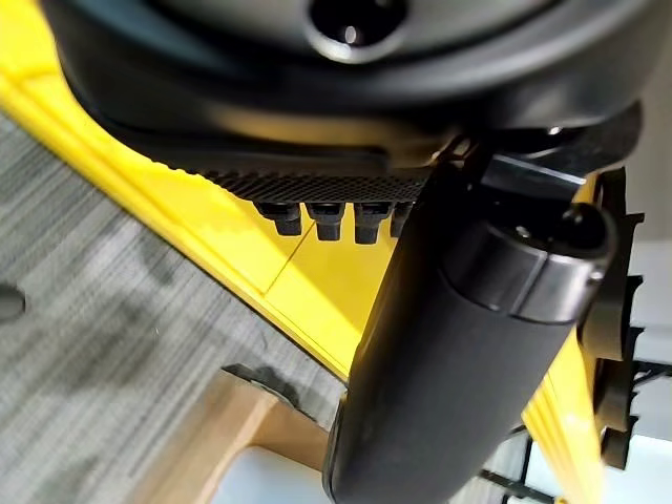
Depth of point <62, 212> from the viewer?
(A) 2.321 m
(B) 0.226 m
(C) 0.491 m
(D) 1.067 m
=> C
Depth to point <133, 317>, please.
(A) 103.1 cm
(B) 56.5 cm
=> B
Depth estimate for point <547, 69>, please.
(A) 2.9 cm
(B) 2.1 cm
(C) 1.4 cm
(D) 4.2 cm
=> D
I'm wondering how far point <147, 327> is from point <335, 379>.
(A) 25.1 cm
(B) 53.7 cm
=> B
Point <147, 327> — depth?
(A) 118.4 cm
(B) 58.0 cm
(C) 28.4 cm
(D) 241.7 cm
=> B
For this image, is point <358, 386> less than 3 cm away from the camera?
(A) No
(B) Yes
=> A
